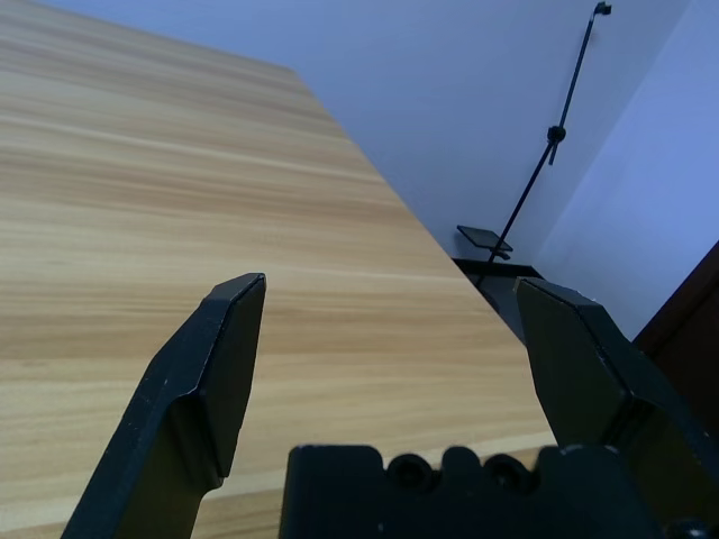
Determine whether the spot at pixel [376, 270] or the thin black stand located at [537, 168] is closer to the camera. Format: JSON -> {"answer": "spot at pixel [376, 270]"}
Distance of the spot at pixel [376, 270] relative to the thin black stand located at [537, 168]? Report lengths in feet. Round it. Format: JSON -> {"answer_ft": 5}
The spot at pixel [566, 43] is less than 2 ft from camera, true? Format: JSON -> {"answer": false}
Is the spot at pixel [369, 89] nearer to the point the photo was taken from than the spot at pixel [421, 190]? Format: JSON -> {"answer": true}
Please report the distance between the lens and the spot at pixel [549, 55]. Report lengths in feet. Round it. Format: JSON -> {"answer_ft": 4}
